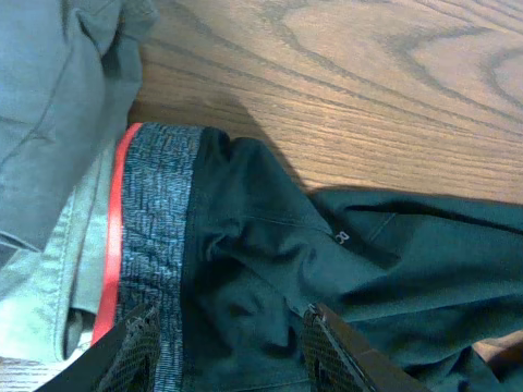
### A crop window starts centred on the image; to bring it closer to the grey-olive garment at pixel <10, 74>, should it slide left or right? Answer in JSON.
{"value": "left"}

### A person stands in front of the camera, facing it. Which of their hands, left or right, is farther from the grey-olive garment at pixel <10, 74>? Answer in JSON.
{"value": "left"}

